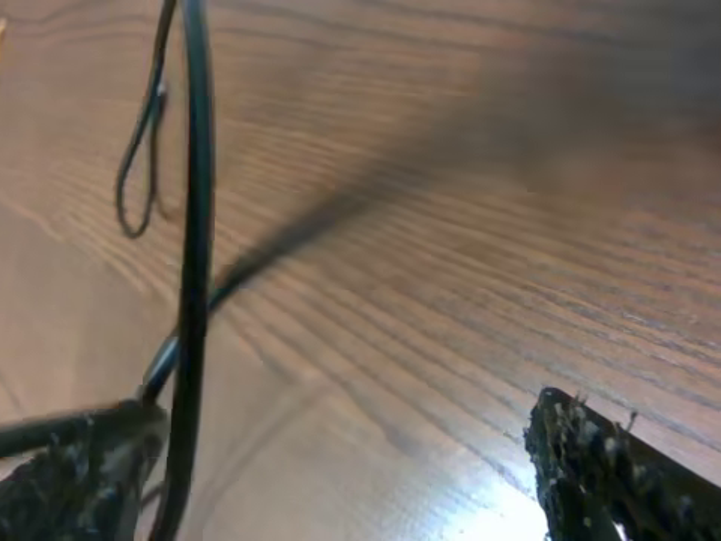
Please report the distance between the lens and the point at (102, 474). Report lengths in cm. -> Approximately 7.4 cm
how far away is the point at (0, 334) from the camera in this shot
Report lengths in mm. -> Approximately 537 mm
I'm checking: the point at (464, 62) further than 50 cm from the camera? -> No
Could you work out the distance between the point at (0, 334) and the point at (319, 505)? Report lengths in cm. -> Approximately 48.3 cm
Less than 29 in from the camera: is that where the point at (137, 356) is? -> Yes
